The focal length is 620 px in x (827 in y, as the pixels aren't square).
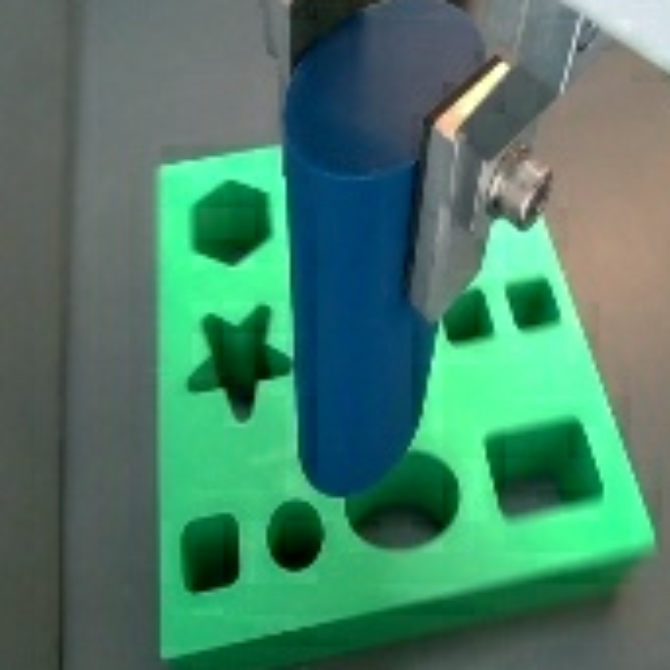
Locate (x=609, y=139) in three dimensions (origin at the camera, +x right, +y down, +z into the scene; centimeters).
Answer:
(21.2, -11.4, 47.2)

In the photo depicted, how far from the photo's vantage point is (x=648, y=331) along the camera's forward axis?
39.4 cm

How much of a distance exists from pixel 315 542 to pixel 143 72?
1.141 ft

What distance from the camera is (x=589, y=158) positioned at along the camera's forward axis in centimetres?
46.3

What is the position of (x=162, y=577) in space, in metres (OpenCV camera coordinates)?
(-0.079, 0.083, 0.280)

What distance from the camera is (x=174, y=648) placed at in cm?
26.6

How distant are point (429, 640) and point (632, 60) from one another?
1.330 ft

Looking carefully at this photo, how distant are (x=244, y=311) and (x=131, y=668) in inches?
5.93

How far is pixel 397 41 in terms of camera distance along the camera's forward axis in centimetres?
14.0

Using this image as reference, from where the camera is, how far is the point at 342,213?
0.399 ft

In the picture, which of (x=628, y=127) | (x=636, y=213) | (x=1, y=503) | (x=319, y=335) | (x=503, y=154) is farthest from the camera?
(x=628, y=127)

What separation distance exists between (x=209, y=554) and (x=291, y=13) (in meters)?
0.236

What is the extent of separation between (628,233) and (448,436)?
0.702 feet

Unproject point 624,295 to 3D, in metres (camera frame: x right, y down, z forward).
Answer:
(0.194, -0.020, 0.407)

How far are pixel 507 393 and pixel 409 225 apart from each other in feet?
0.693

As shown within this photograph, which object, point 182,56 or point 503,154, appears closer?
point 503,154

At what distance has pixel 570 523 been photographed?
289 mm

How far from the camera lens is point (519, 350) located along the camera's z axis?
1.082ft

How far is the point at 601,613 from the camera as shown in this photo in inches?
12.55

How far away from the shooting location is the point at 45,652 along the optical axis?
0.304 m

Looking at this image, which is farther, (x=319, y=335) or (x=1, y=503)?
(x=1, y=503)

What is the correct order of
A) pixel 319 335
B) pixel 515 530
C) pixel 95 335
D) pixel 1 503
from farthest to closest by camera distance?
pixel 95 335 → pixel 1 503 → pixel 515 530 → pixel 319 335
